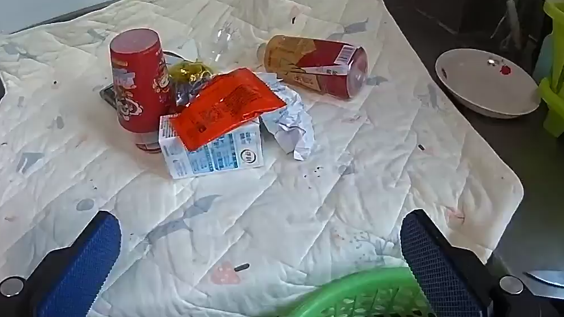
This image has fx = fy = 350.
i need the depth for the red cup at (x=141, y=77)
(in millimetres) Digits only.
355
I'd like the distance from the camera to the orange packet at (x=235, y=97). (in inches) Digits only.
14.4
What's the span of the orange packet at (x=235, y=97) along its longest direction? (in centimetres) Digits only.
10.7
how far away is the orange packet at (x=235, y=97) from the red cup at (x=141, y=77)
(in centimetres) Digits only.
10.4
